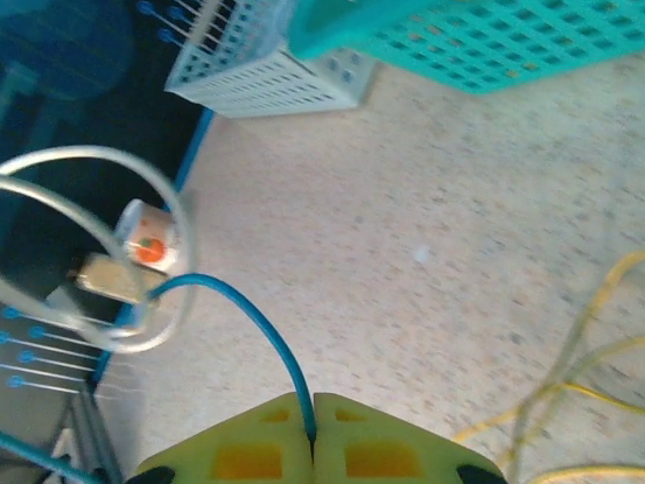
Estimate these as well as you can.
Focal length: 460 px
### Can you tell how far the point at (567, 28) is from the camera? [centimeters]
The range from the camera to the point at (567, 28) is 18.0cm.

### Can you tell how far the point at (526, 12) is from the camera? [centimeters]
The range from the camera to the point at (526, 12) is 17.7cm.

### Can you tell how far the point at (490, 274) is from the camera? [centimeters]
The range from the camera to the point at (490, 274) is 21.5cm.

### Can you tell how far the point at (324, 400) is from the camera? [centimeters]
The range from the camera to the point at (324, 400) is 8.5cm.

